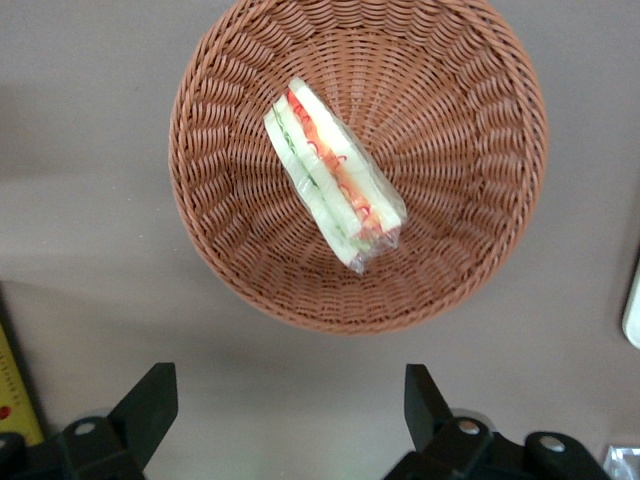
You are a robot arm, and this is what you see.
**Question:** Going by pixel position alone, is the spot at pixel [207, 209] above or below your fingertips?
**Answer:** above

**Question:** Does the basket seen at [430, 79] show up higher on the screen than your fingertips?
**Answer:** yes

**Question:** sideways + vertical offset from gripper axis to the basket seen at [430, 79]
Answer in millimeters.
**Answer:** right by 100 millimeters, then up by 159 millimeters

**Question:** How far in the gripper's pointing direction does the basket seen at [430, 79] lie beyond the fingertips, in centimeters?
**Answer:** about 17.7 centimeters

